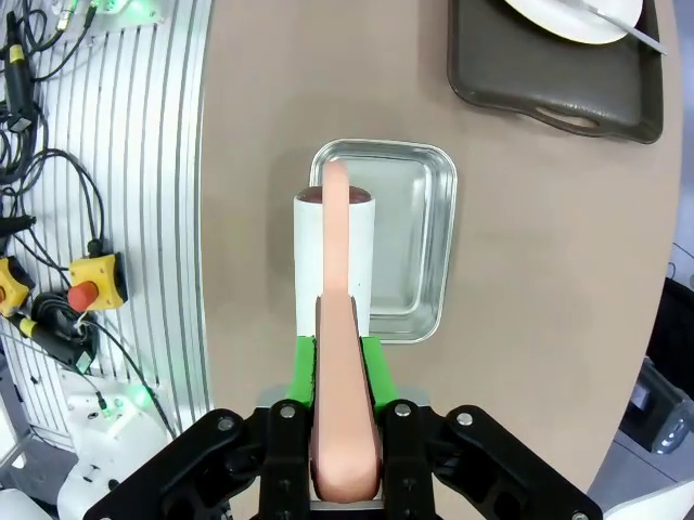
Is the spot at (293, 459) more remote from the camera than the spot at (35, 271)? Return JSON.
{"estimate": false}
the depth at the spot at (445, 179)? I need it in cm. Return JSON.
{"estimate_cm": 34.0}
How far back from the lens is the spot at (278, 313)? I need it in cm. Return JSON.
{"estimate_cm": 41.5}
From this vantage point, how far off is the spot at (654, 90)? I need it in cm. Return JSON.
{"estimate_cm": 33.6}
Where along the depth axis is the spot at (140, 378), counting from the camera? I need it in cm. Return JSON.
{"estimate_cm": 58.7}
How much is the distance from the spot at (175, 63) to the spot at (140, 378)? I need it in cm. Return JSON.
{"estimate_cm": 50.7}
How far from the spot at (278, 313) is the spot at (445, 179)? I need it in cm. Return JSON.
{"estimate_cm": 22.0}
